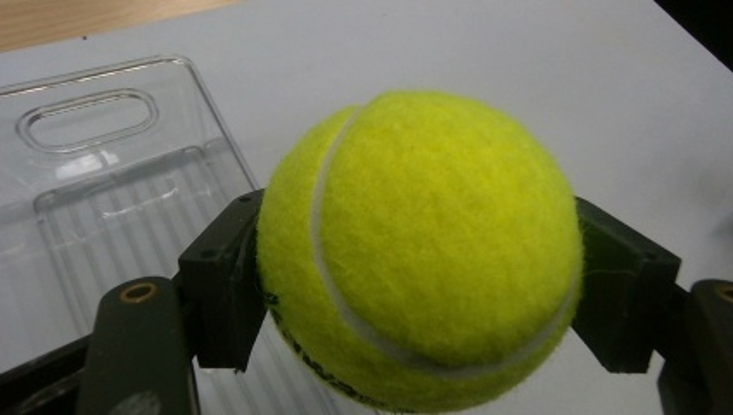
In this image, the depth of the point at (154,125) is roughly 8.5 inches.
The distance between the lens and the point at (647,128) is 14.2 inches.
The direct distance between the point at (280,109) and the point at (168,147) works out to 3.1 inches.
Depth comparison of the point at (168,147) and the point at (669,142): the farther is the point at (669,142).
